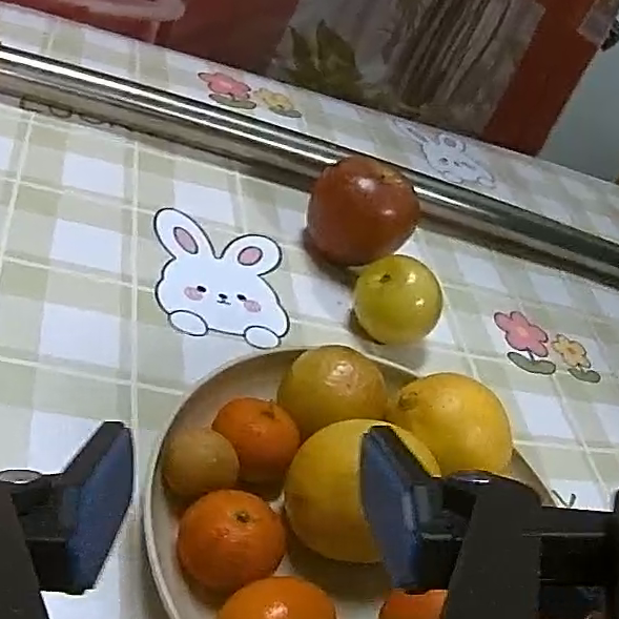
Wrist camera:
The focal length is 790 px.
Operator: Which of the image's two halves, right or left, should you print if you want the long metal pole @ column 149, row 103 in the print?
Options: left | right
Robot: left
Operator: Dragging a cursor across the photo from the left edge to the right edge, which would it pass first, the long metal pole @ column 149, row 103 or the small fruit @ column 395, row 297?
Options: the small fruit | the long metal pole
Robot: the long metal pole
